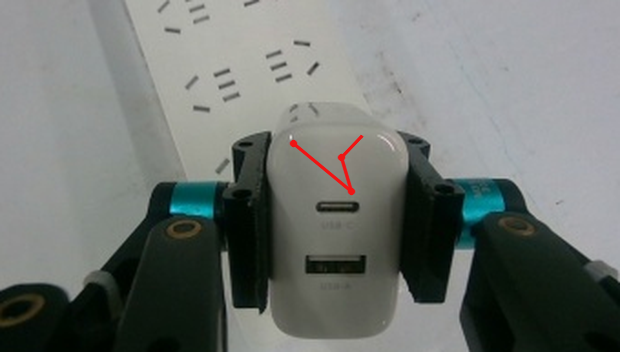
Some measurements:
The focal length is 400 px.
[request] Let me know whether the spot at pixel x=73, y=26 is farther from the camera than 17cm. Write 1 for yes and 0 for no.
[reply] 1
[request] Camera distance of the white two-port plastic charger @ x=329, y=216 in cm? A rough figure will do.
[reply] Somewhere near 10cm.
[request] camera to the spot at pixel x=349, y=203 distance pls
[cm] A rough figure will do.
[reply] Maybe 9cm.
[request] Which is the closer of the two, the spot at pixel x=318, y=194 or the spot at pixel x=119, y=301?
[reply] The spot at pixel x=119, y=301 is in front.
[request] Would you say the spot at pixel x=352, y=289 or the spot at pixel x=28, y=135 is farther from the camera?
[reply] The spot at pixel x=28, y=135.
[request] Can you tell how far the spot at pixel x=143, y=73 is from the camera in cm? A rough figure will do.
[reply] It's roughly 21cm from the lens.
